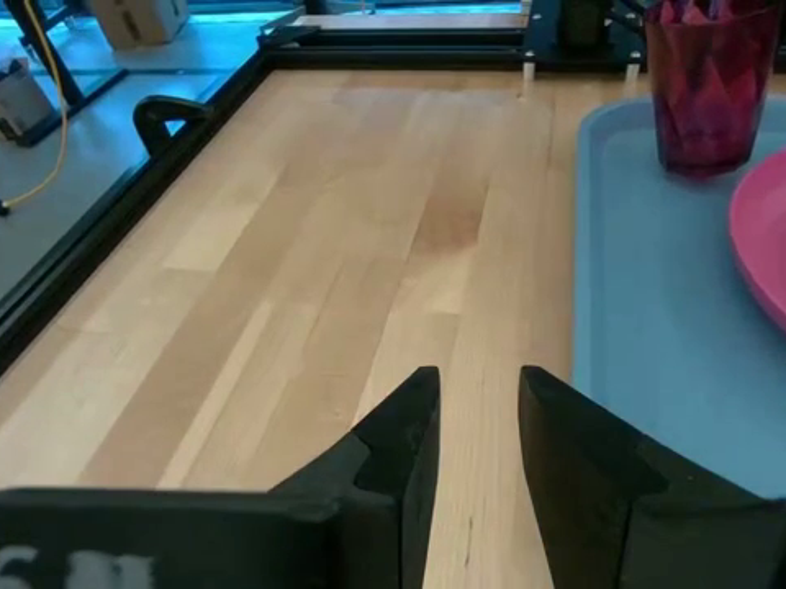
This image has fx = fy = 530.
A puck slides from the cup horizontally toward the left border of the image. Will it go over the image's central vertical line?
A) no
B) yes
B

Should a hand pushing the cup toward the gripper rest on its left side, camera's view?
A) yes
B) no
B

